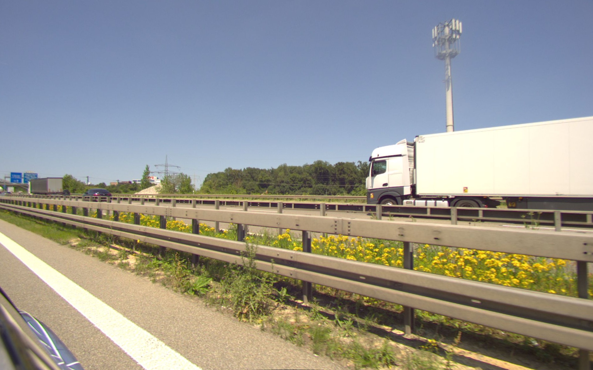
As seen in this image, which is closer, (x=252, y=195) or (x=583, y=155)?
(x=583, y=155)

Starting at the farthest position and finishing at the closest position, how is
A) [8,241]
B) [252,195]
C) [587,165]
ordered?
[252,195] → [587,165] → [8,241]

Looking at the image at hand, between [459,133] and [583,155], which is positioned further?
[459,133]

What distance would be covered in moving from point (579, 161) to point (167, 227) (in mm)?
14779

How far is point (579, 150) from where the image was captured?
11.3 m

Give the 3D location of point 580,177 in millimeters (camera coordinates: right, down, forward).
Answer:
(10552, -226, 11280)

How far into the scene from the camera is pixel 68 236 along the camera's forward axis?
970cm

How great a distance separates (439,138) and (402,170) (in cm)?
232

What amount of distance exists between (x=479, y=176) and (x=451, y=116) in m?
53.5

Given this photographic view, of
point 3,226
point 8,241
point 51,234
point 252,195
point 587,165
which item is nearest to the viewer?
point 8,241

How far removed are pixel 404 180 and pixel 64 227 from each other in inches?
594

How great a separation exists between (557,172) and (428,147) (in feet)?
16.0

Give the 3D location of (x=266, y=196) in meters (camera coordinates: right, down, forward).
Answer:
(-3.20, 1.53, 38.07)

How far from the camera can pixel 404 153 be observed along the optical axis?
15757 millimetres

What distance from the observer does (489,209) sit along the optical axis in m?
4.86

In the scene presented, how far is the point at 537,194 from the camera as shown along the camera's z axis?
1212 centimetres

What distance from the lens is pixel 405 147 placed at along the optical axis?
52.2 feet

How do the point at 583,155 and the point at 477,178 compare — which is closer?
the point at 583,155

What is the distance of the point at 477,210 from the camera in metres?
5.04

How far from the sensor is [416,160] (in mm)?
15338

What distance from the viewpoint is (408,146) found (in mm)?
15650

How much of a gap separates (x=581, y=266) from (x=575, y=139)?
1258 centimetres

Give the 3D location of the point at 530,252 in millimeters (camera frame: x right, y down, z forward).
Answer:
(1809, 509, 2334)
